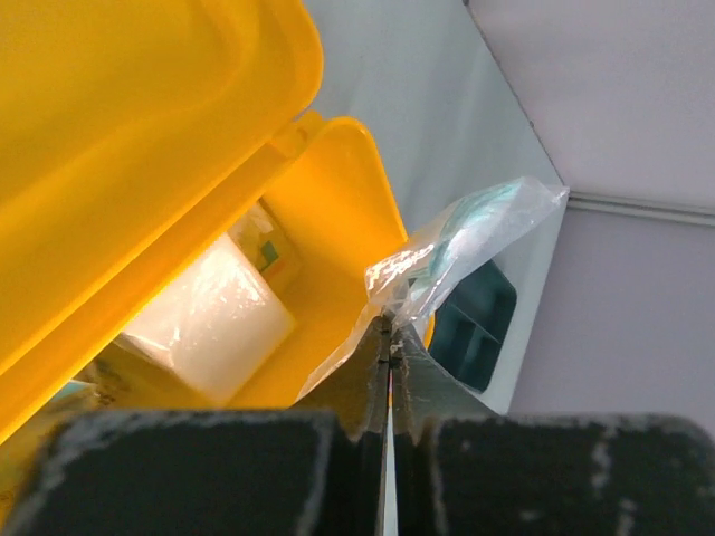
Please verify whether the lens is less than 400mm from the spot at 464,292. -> No
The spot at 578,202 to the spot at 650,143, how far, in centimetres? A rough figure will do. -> 29cm
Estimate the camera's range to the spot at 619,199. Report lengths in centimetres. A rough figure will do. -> 83cm
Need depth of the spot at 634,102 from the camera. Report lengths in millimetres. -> 543mm
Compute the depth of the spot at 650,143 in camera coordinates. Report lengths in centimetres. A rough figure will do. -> 62cm
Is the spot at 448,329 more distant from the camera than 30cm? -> Yes
